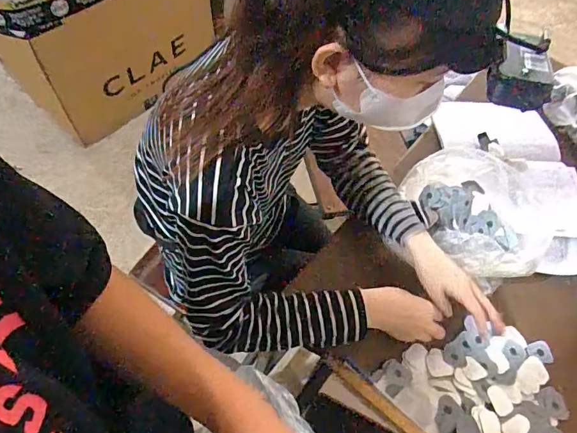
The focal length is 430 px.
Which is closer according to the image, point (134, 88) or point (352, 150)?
point (352, 150)

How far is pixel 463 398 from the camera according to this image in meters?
0.651

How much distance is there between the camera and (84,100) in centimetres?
182.8

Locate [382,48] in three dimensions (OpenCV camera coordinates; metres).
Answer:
(0.083, -0.149, 0.376)

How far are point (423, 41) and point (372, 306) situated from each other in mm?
402

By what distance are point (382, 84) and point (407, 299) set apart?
0.359 m

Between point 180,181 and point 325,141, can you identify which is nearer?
point 180,181

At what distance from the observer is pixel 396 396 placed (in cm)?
64.7

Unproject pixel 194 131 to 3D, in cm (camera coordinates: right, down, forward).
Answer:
(-10.6, -9.6, 47.4)

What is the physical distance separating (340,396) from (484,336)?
0.837ft

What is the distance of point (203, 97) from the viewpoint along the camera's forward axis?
48.4cm

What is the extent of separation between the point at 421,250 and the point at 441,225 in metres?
0.100

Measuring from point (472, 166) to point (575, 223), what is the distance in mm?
250

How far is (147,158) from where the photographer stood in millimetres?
601

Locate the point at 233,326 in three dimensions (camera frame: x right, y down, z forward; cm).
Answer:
(-7.9, 15.4, 61.7)

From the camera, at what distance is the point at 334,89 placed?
0.436 m

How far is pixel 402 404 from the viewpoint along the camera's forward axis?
643 mm

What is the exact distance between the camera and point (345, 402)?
632mm

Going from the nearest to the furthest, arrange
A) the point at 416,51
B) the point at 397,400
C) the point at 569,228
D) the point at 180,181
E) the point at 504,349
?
the point at 416,51 < the point at 180,181 < the point at 397,400 < the point at 504,349 < the point at 569,228

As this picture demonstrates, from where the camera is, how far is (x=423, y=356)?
0.680 metres

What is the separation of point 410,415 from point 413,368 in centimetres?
6.5

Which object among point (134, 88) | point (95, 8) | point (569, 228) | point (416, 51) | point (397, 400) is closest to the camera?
point (416, 51)

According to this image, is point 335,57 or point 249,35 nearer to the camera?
point 335,57
